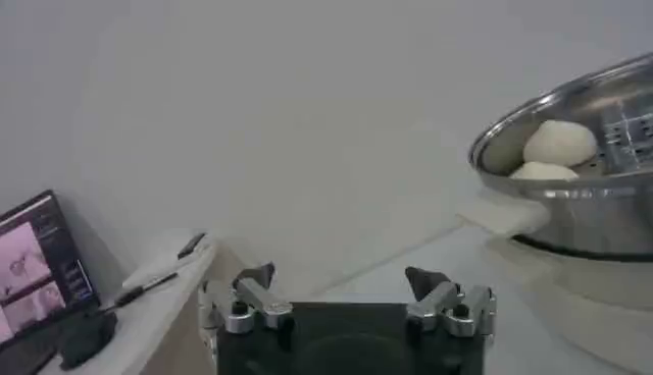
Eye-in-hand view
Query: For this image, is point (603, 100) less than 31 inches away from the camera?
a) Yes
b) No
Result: a) Yes
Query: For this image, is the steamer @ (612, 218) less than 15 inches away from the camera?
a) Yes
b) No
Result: a) Yes
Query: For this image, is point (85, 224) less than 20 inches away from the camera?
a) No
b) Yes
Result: a) No
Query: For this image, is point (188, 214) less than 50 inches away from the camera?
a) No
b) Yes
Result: b) Yes
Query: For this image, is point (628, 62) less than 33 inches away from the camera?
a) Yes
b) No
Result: a) Yes
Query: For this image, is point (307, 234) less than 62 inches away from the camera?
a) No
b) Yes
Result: b) Yes
